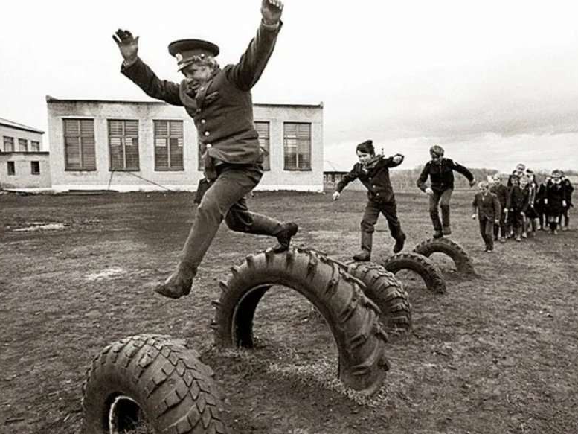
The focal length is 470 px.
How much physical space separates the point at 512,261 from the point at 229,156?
760 centimetres

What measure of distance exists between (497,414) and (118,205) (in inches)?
948

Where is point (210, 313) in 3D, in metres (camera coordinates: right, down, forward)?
(-0.98, 1.21, 5.82)

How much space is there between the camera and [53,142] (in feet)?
114

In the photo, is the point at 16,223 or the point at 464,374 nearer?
the point at 464,374

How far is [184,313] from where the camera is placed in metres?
5.82

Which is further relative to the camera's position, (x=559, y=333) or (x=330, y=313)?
(x=559, y=333)

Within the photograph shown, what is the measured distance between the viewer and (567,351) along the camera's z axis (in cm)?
450

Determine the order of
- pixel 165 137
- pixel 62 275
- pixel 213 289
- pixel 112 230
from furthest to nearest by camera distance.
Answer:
pixel 165 137 > pixel 112 230 > pixel 62 275 > pixel 213 289

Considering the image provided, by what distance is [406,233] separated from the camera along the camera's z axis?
44.2 feet

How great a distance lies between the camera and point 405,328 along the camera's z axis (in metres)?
4.94

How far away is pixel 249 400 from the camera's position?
3.58 metres

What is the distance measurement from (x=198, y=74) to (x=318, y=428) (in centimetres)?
278

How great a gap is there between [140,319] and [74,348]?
0.95 metres

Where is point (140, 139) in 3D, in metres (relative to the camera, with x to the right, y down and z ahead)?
(-11.43, -5.94, 35.77)

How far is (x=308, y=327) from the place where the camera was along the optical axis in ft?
17.2

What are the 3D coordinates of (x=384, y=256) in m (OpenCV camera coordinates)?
(1.97, 0.82, 9.67)

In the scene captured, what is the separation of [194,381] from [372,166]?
5.97 m

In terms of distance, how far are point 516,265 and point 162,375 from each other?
7928mm

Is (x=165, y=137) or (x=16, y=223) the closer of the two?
(x=16, y=223)

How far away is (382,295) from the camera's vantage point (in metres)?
4.99

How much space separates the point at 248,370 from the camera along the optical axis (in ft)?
13.3

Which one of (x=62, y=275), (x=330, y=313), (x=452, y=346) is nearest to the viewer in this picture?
(x=330, y=313)
